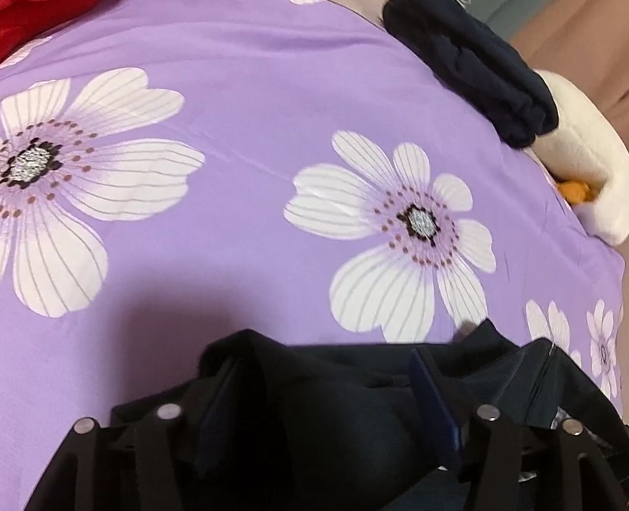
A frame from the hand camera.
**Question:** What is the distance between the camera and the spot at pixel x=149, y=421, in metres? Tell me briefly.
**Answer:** The camera is 0.064 m from the spot at pixel x=149, y=421.

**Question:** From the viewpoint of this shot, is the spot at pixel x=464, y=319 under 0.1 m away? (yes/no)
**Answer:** No.

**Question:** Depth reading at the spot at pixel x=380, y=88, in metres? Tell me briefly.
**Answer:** About 0.339 m from the camera.

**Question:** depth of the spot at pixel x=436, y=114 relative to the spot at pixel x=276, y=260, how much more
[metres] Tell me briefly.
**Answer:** Estimated 0.161 m.

